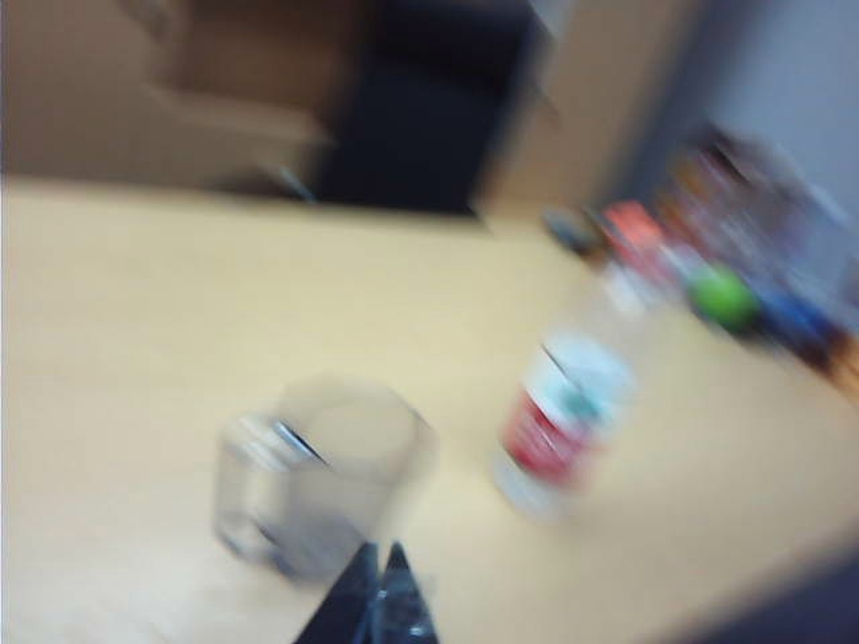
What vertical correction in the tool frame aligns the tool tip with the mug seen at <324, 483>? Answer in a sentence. The up/down offset of the mug seen at <324, 483> from the tool axis, in the gripper's frame, is 147 mm down.
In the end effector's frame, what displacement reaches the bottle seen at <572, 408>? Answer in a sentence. In the end effector's own frame, reaching the bottle seen at <572, 408> takes a move of 101 mm to the right, 187 mm down and 290 mm forward.
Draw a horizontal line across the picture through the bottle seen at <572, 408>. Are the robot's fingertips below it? Yes.
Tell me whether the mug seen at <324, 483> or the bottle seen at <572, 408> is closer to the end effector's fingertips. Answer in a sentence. Given the mug seen at <324, 483> and the bottle seen at <572, 408>, the closer one to the gripper is the mug.
